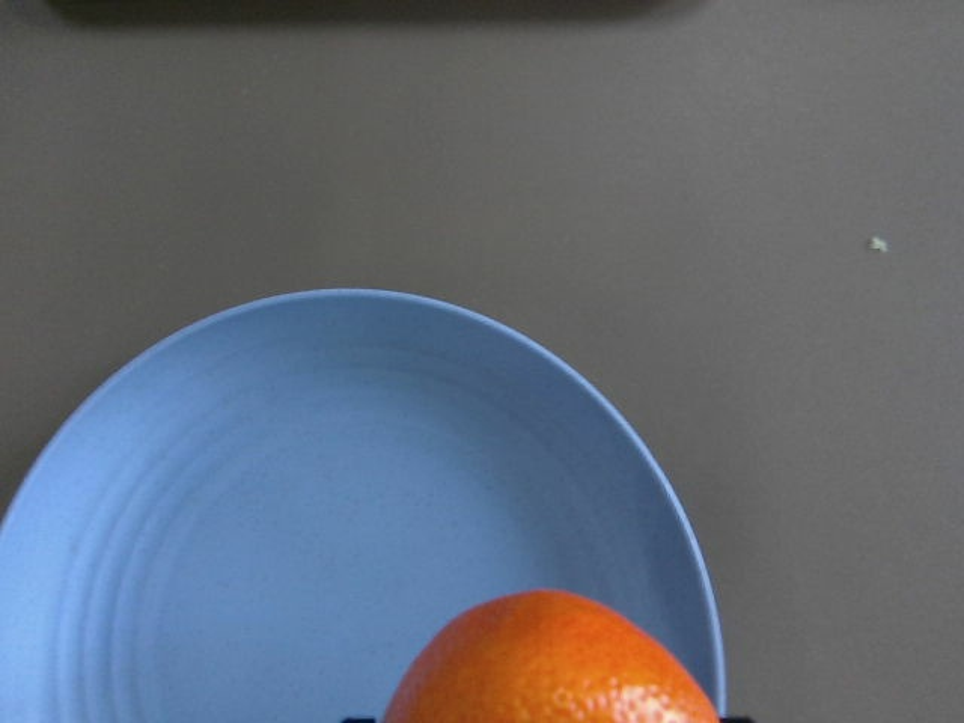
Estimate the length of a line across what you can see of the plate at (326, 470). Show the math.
Real size ≈ 20.5 cm
Edges: (11, 506), (680, 506)
Apparent size = 680 - 11 = 669 px
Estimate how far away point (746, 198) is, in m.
0.253
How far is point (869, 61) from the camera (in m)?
0.260
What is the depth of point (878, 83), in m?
0.258
